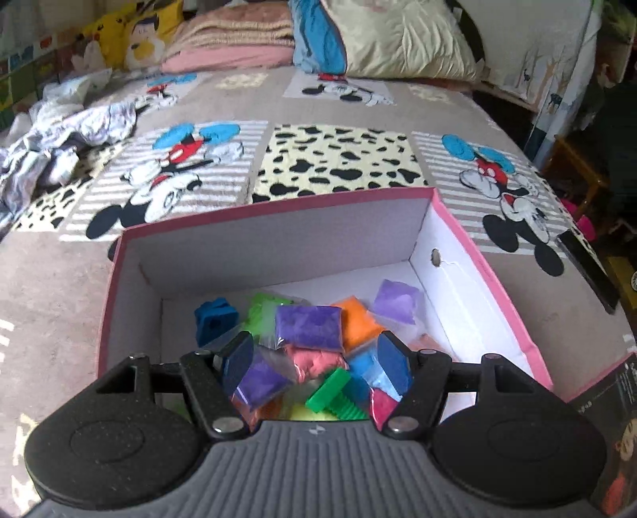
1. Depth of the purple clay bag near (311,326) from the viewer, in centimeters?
approx. 24.5 cm
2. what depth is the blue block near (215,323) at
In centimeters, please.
approx. 24.6 cm
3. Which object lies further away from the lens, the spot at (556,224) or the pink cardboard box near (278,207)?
the spot at (556,224)
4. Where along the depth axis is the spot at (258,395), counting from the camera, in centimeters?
approx. 19.6 cm
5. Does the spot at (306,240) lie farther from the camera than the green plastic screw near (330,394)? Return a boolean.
true
